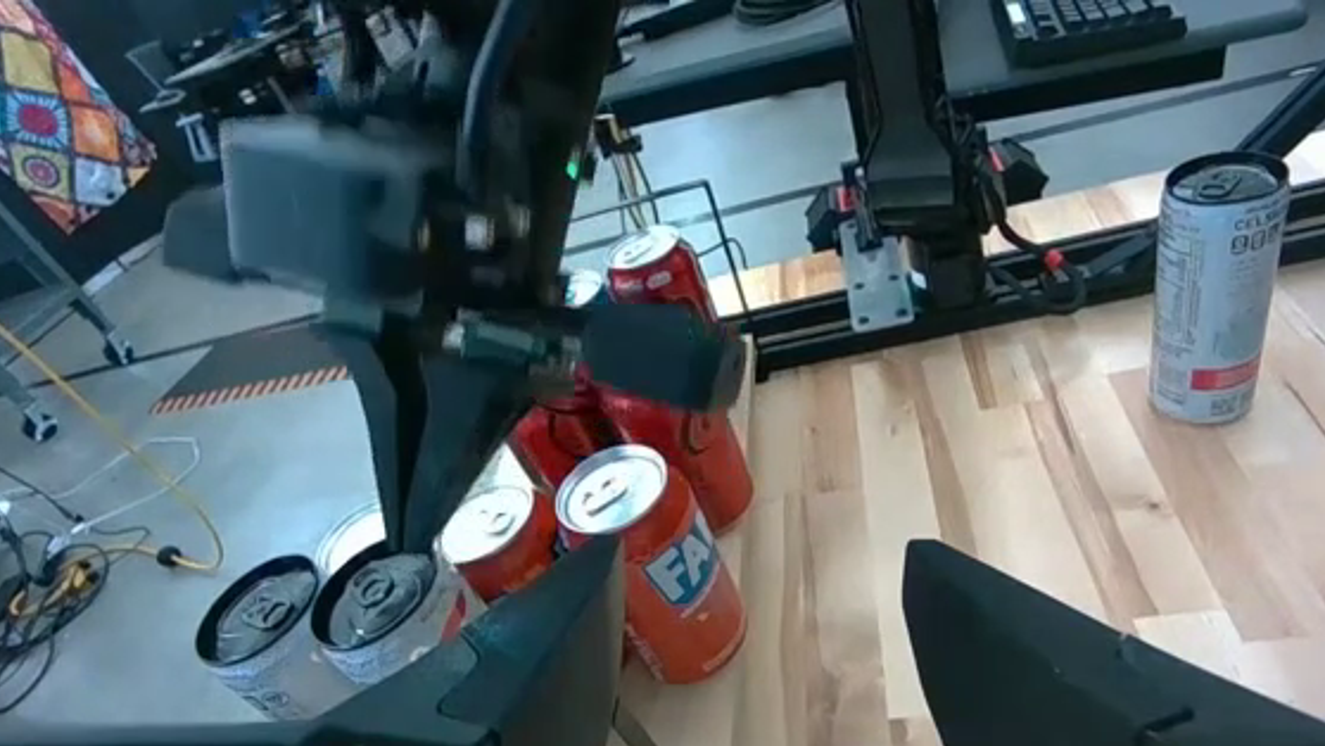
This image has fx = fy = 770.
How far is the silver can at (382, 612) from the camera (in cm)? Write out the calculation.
Physical size ~ 5.4 cm
Edge pixels: (325, 655), (445, 566)
Apparent size = sqrt((445 - 325)**2 + (655 - 566)**2) = 149 px
Distance = focal length * physical size / apparent size = 770 * 5.4 / 149 = 27.9 cm
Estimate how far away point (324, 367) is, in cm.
302.4
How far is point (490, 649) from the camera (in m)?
0.071
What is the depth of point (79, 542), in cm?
256.1
